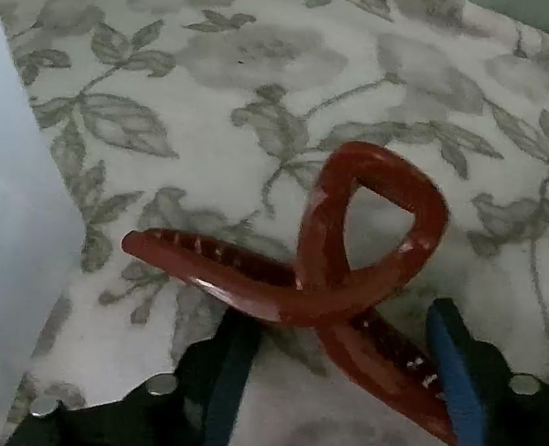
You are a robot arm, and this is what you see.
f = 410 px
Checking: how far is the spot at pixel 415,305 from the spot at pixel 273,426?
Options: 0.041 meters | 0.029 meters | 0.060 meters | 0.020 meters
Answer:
0.060 meters
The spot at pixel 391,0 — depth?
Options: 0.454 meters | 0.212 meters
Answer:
0.212 meters
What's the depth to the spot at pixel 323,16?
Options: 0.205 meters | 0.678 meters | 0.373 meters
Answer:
0.205 meters
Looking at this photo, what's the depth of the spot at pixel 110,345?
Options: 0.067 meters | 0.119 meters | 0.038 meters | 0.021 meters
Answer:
0.119 meters
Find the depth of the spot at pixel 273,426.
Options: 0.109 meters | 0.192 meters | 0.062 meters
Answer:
0.109 meters
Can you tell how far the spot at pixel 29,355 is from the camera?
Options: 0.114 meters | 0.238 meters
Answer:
0.114 meters
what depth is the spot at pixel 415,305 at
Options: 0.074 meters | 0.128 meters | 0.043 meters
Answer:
0.128 meters
